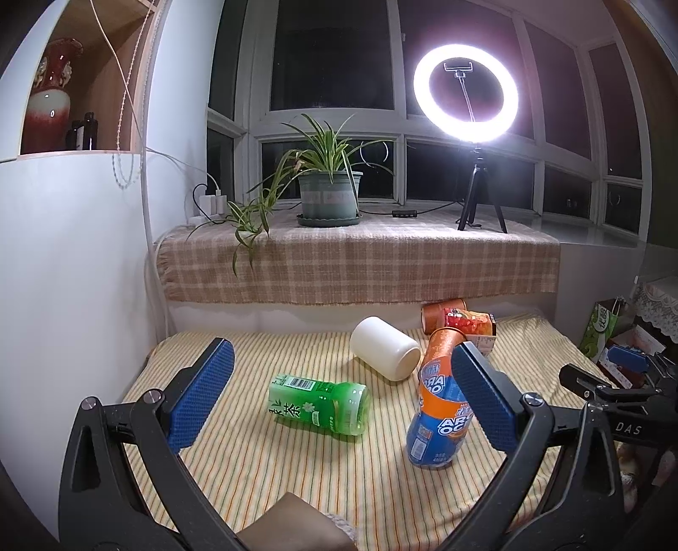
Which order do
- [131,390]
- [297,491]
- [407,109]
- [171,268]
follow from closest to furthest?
[297,491]
[131,390]
[171,268]
[407,109]

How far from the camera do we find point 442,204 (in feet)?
3.881

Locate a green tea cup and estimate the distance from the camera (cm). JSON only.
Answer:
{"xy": [320, 407], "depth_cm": 26.5}

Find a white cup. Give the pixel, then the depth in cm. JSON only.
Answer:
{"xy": [384, 348], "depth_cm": 36.0}

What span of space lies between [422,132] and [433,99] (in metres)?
0.661

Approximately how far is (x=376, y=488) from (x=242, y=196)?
1.153m

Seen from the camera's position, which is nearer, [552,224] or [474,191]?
[474,191]

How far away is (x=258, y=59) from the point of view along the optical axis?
90.9 centimetres

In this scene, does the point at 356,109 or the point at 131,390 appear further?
the point at 356,109

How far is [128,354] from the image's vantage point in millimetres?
362

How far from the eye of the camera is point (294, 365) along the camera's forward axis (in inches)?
16.26

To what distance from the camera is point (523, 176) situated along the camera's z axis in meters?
1.159

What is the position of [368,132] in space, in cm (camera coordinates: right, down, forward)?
(13.5, -63.1, 107.9)

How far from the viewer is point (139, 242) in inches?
16.61

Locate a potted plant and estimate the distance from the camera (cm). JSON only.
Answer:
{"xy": [329, 195], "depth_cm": 53.1}

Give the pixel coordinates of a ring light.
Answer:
[466,93]

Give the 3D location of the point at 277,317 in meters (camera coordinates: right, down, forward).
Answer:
(-0.125, 0.096, 0.510)

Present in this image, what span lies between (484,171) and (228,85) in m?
1.104

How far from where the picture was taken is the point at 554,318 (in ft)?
1.789

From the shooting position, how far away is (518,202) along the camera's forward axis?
1.210m

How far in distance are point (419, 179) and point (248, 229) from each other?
989mm
